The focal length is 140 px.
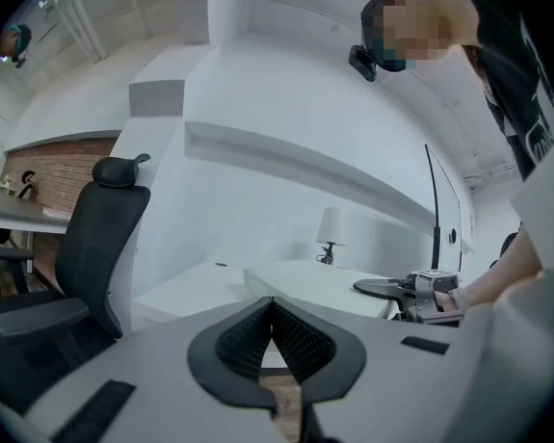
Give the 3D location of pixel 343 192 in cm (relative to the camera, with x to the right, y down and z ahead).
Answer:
(48.6, -21.5, 100.6)

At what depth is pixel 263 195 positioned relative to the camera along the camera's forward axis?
865 mm

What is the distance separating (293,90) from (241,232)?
1066 mm

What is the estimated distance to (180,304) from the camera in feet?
0.754

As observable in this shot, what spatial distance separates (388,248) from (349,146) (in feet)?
2.918

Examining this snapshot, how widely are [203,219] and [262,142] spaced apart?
56.8cm

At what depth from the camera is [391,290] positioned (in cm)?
19.1

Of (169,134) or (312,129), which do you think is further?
(312,129)

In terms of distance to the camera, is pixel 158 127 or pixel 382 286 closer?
pixel 382 286

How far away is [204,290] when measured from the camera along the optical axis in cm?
33.1

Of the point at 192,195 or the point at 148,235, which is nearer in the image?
the point at 148,235

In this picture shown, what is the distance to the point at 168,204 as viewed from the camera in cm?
69.9

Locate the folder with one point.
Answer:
(318, 286)

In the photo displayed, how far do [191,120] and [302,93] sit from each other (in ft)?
2.561

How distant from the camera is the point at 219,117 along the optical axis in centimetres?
69.2

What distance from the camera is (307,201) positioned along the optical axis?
929 millimetres

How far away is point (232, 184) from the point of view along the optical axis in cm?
83.1

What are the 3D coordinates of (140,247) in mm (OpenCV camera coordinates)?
(-635, 118, 514)
